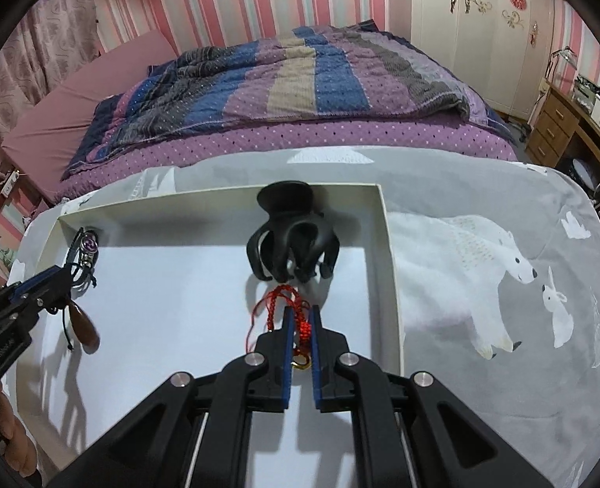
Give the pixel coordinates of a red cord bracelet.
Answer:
(284, 302)

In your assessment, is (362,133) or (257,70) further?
(257,70)

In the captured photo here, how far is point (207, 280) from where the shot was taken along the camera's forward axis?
0.491 feet

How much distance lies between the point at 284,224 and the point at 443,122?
2.639 ft

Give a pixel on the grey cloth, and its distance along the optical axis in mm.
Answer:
(495,306), 116 mm

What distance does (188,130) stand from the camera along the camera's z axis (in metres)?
0.74

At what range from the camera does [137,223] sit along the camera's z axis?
169 mm

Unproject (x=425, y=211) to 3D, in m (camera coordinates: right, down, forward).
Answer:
(0.092, -0.024, 0.159)

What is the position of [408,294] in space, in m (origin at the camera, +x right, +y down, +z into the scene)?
(0.064, 0.030, 0.131)

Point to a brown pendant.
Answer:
(86,329)

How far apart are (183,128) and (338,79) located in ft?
1.96

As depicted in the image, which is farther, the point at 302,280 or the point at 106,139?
the point at 106,139

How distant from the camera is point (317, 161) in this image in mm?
195

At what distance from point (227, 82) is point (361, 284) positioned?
1.13 meters

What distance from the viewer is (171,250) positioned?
0.542ft

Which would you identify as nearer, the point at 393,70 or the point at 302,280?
the point at 302,280

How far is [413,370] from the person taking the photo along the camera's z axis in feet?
0.35

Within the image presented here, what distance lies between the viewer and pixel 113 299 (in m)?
0.15

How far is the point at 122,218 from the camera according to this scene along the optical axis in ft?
0.54

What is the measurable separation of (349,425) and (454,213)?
6.28 inches
